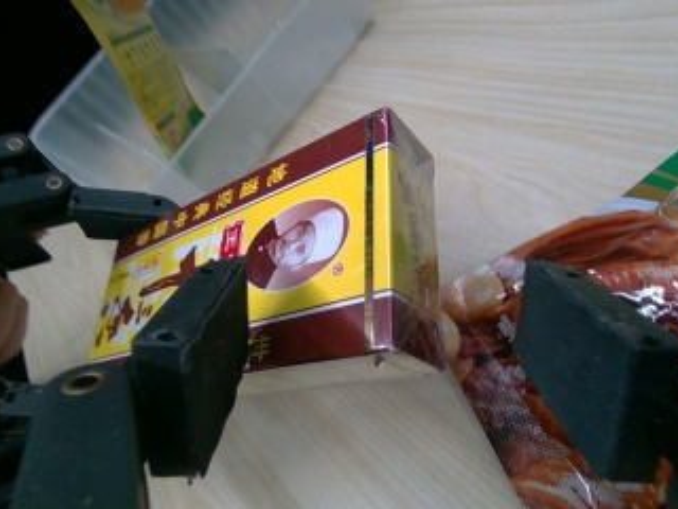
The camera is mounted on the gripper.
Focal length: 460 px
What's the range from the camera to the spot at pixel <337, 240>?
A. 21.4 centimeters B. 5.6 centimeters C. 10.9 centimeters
C
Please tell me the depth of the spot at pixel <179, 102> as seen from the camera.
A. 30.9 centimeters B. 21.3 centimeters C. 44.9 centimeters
A
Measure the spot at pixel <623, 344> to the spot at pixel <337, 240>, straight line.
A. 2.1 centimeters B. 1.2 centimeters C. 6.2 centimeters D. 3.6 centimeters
C
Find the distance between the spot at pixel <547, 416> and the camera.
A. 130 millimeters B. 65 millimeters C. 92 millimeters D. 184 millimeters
A
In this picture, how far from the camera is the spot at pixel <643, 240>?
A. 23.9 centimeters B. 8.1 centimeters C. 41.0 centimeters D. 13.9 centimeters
D
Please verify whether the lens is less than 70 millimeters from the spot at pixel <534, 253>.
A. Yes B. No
B
